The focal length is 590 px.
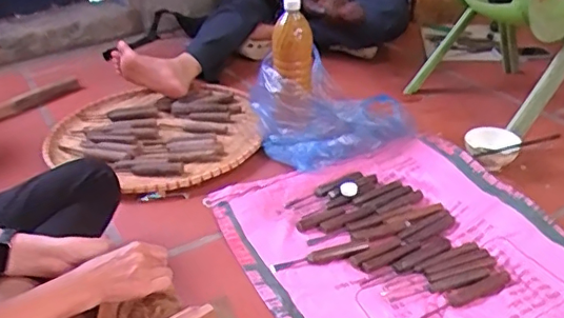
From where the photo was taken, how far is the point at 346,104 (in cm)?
119.5

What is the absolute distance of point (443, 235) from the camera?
39.23 inches

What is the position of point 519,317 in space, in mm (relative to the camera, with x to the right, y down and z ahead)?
(339, 226, 838)

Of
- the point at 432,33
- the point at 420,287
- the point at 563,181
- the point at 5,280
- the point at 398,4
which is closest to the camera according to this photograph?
the point at 5,280

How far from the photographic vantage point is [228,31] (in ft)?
5.15

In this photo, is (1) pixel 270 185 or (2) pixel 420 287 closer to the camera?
(2) pixel 420 287

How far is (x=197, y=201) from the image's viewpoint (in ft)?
3.63

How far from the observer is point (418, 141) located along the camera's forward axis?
47.14 inches

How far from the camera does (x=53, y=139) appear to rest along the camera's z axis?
1215 millimetres

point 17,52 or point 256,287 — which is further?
point 17,52

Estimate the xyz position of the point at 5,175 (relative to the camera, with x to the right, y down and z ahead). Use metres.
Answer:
(-0.550, 0.032, 1.169)

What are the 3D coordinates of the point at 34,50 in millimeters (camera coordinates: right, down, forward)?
(-661, -291, 1567)

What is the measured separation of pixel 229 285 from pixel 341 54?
0.92 metres

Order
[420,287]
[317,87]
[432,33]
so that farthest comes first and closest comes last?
[432,33] → [317,87] → [420,287]

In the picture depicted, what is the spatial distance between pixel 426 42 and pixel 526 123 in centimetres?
58.0

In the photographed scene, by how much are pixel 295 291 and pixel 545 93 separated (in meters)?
0.66

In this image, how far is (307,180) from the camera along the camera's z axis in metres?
1.14

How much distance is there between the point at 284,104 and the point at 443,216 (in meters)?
0.39

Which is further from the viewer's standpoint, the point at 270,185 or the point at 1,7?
the point at 1,7

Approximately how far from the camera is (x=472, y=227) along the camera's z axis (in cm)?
100.6

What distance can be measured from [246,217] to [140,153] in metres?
0.30

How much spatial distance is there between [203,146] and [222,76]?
1.521 ft

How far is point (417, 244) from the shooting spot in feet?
3.23
